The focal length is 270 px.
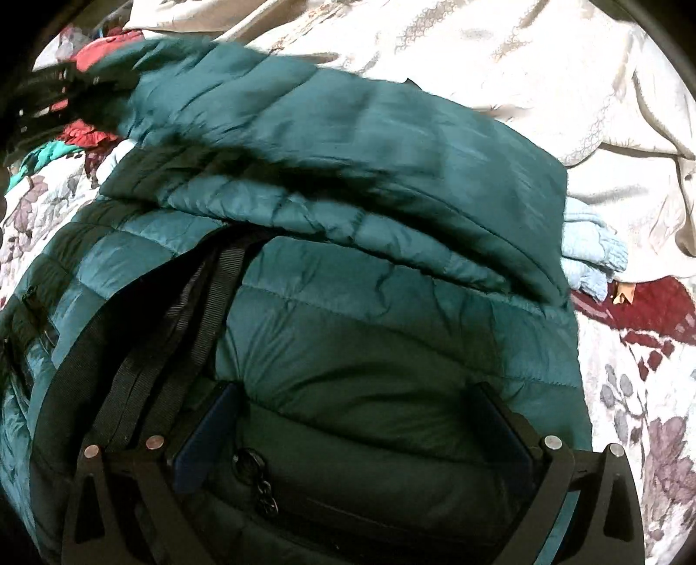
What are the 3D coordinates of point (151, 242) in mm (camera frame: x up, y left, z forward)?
(42, 128, 134)

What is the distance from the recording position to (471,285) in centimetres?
13.7

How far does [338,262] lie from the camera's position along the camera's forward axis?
136 millimetres

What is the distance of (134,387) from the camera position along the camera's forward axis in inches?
3.26

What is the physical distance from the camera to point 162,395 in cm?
8.4

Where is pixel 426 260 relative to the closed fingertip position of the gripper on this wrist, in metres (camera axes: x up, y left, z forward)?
(0.061, -0.038, 0.004)

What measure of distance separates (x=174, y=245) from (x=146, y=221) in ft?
0.17

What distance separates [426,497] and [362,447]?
0.097ft

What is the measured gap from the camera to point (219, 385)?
0.289 ft

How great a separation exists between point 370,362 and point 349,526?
6.1 centimetres

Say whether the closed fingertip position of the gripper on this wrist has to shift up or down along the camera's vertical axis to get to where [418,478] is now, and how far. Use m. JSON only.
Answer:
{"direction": "down", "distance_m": 0.021}

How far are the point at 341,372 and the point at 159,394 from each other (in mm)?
76

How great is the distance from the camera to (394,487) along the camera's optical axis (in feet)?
0.24

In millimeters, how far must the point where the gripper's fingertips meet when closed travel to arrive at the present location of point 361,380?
35

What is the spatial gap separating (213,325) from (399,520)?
104mm

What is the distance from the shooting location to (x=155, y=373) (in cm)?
8.8

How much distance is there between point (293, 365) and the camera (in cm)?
9.7

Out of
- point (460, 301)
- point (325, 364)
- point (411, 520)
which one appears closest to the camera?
point (411, 520)

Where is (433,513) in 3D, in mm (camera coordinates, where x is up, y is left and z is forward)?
(-69, -28, 69)

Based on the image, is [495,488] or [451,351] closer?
[495,488]

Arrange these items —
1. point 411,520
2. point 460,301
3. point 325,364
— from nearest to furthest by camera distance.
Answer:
1. point 411,520
2. point 325,364
3. point 460,301

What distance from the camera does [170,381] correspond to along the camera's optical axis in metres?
0.09

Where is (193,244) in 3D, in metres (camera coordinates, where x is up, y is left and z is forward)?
(0.038, 0.094, 0.138)

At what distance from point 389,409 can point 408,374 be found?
0.02m

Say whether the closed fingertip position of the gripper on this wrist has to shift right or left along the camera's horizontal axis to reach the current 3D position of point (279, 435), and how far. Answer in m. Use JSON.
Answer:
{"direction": "left", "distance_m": 0.025}

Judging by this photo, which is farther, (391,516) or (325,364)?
(325,364)
